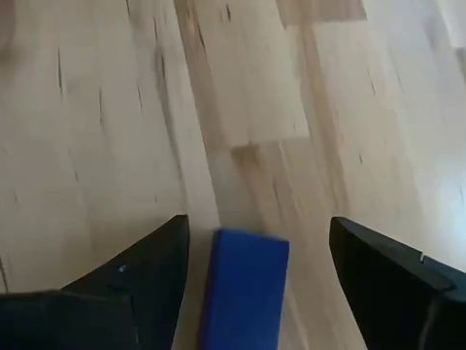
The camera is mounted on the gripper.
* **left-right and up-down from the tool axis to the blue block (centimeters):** left 0.9, then down 1.7
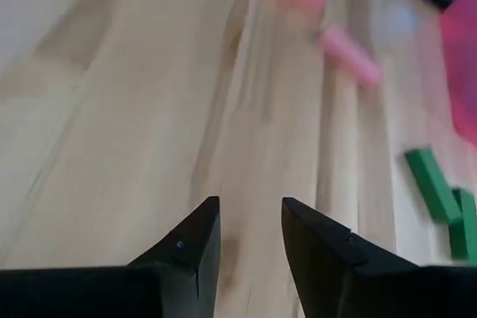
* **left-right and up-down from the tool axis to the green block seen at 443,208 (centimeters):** right 18.6, then down 8.0
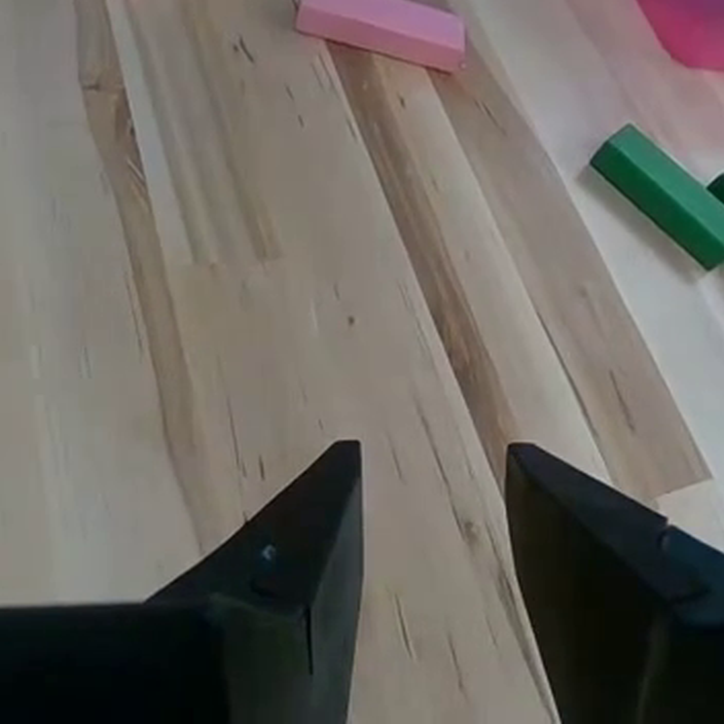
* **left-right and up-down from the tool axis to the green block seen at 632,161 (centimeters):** right 9.7, then up 3.1
